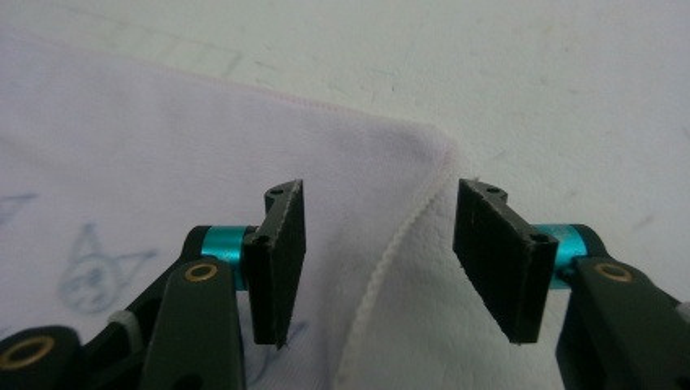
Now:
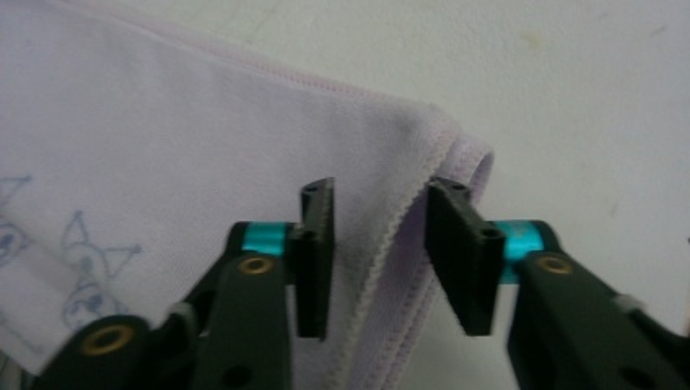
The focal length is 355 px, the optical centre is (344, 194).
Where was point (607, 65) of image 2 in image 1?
hidden
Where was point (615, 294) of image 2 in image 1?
on the gripper
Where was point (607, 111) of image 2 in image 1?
hidden
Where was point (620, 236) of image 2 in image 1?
out of view
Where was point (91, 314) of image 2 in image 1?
out of view
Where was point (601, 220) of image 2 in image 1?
out of view
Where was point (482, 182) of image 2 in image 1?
out of view
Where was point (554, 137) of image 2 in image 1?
out of view
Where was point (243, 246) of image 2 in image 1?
on the gripper
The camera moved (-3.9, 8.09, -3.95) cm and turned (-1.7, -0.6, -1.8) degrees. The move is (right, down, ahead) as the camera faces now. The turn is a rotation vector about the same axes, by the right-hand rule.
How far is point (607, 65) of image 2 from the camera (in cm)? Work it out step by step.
Same point in image 1: hidden, so can't triangulate
Depth by eye ≈ 15.1 cm
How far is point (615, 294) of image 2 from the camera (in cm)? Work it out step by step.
Same point in image 1: it moves with the camera, so can't triangulate
Depth by eye ≈ 6.2 cm
